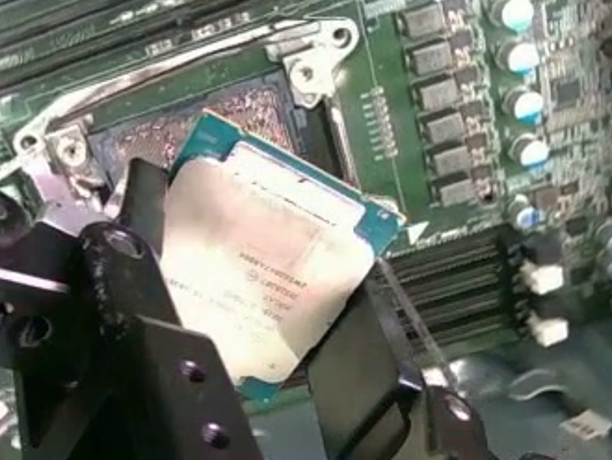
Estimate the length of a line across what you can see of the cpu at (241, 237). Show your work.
Actual size ≈ 4.5 cm
Edge pixels: (169, 183), (342, 312)
Size in the image = sqrt((342 - 169)^2 + (312 - 183)^2) = 216 px
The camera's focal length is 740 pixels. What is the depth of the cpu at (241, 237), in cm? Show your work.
Distance from the camera = focal length * actual size / size in the image = 740 * 4.5 / 216 = 15.4 cm
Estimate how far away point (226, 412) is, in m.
0.086
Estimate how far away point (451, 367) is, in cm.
26.0
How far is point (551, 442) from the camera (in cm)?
22.2
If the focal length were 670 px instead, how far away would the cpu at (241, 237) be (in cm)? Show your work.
Distance from the camera = focal length * actual size / size in the image = 670 * 4.5 / 216 = 14.0 cm
